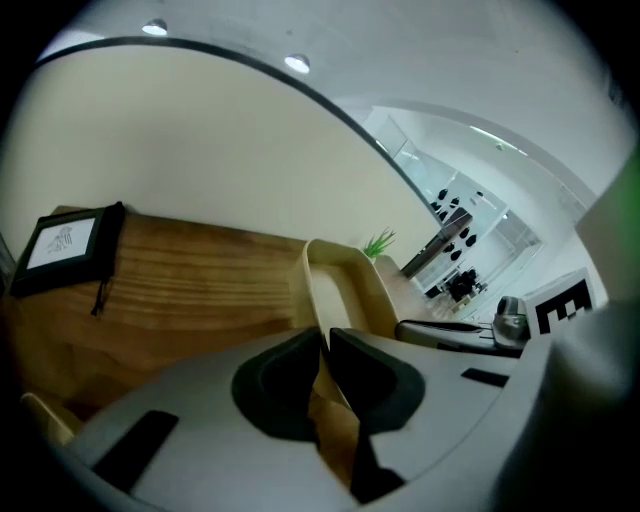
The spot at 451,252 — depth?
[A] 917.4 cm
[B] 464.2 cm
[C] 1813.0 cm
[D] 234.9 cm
[D]
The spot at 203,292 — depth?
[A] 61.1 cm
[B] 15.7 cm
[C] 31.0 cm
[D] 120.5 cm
[B]
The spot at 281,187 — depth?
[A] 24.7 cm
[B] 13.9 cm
[A]
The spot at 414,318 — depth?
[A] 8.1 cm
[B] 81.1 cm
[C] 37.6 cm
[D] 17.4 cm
[C]
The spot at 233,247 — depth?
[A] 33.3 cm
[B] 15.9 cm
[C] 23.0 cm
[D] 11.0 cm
[C]
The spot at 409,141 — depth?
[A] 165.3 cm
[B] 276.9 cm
[B]
